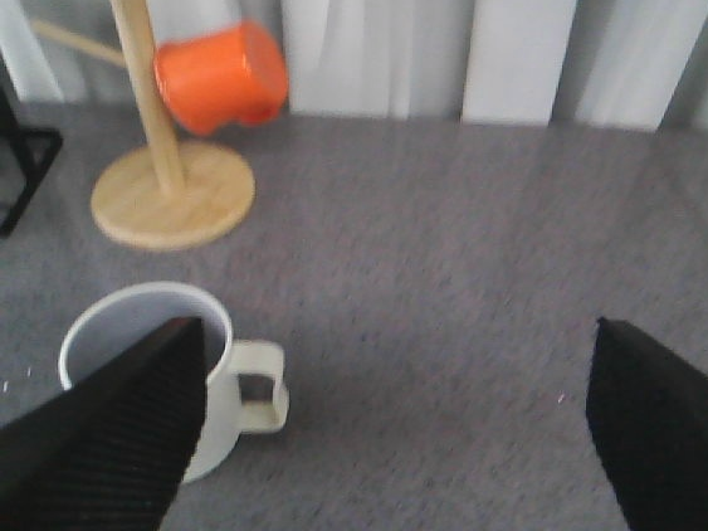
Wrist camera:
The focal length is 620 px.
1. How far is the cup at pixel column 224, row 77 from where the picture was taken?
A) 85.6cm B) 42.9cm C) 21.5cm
B
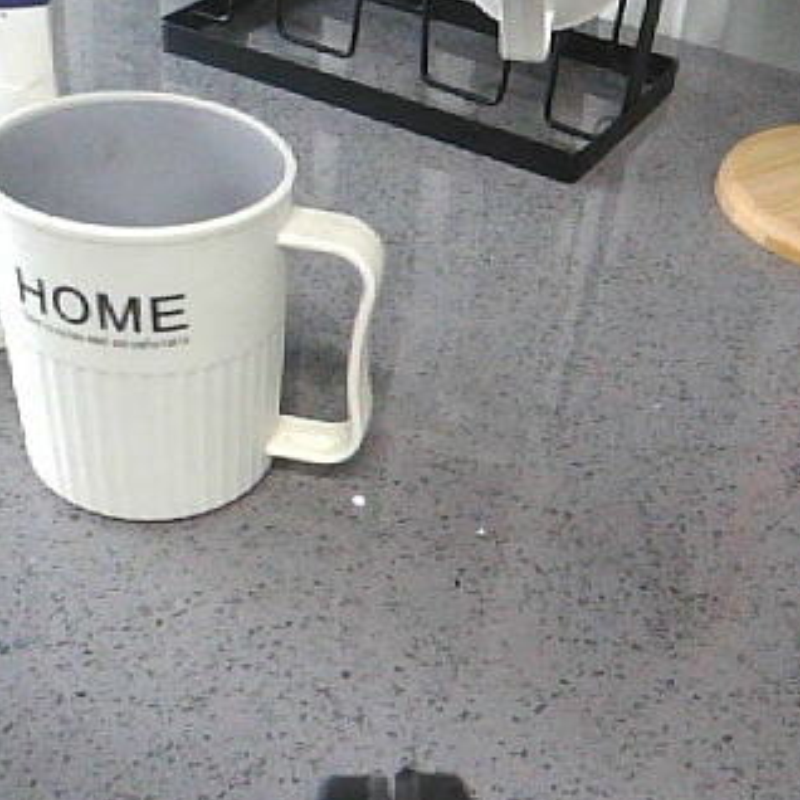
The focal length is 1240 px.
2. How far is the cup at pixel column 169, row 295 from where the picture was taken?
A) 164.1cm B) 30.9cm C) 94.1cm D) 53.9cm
B
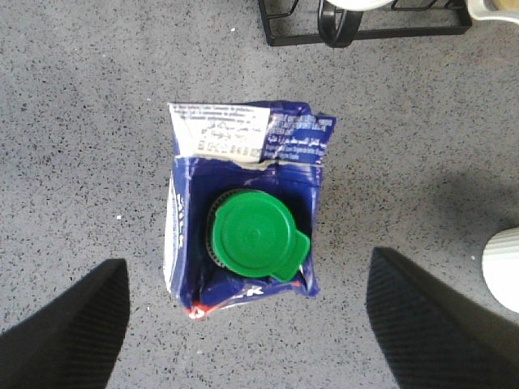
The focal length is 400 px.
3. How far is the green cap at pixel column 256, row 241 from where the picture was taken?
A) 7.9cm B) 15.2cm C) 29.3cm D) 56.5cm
B
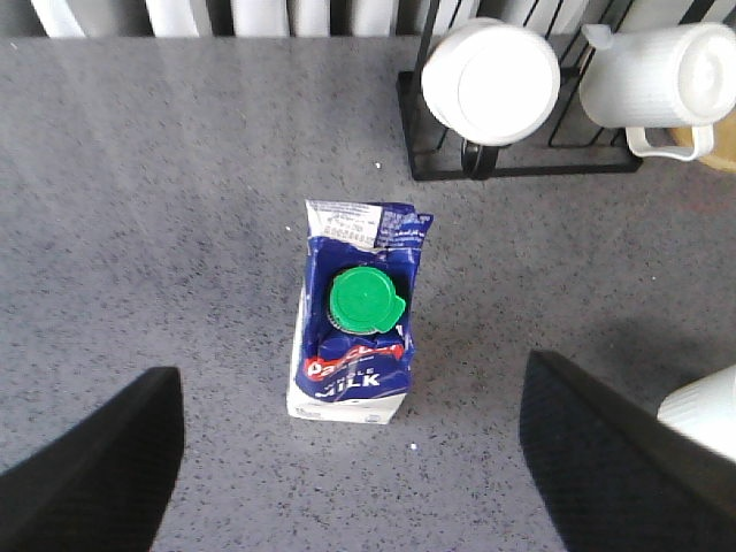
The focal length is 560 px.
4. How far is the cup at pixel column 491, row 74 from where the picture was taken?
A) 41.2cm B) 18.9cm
A
